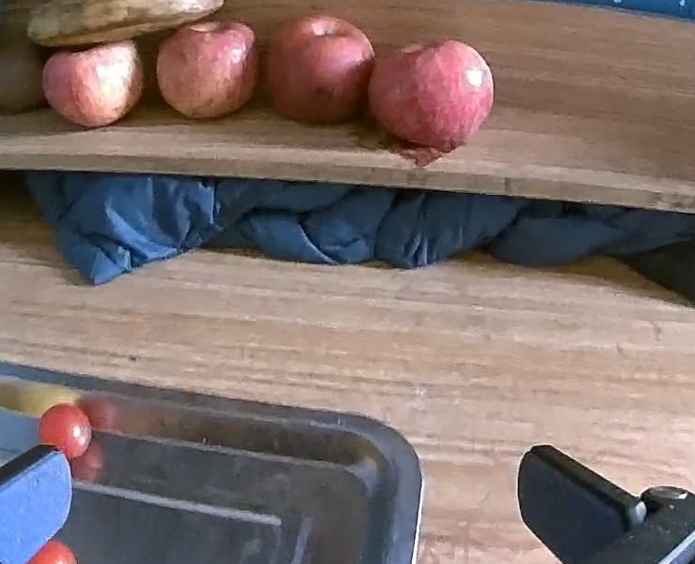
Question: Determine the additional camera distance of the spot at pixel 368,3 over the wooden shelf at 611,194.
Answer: Estimated 2.4 inches.

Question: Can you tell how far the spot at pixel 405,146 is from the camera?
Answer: That's 15.1 inches.

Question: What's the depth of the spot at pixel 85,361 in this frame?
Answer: Depth: 14.1 inches.

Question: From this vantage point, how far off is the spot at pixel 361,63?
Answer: 15.1 inches from the camera.

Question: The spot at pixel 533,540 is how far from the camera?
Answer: Its depth is about 10.6 inches.

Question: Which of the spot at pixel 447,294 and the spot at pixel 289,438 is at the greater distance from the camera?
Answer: It would be the spot at pixel 447,294.

